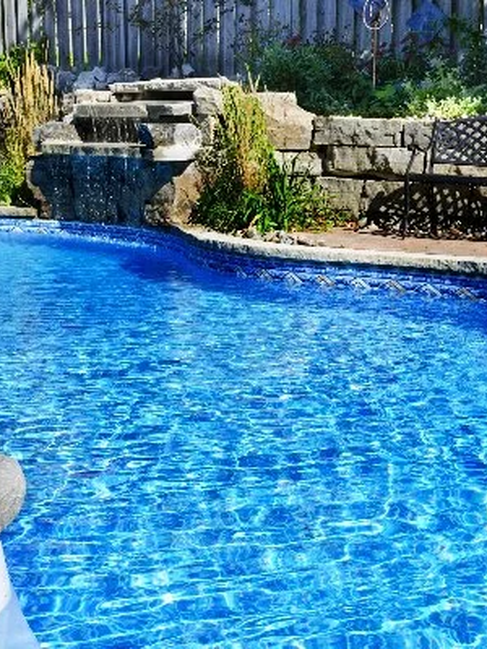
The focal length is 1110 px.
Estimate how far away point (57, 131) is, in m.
9.07
